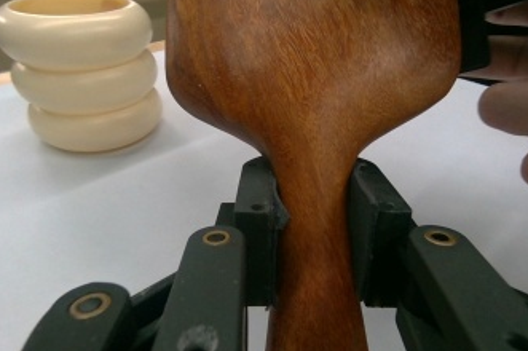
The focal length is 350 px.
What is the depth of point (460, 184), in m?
0.264
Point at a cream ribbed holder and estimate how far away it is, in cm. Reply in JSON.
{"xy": [72, 35], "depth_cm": 22.0}
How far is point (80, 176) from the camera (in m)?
0.251
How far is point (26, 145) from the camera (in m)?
0.278
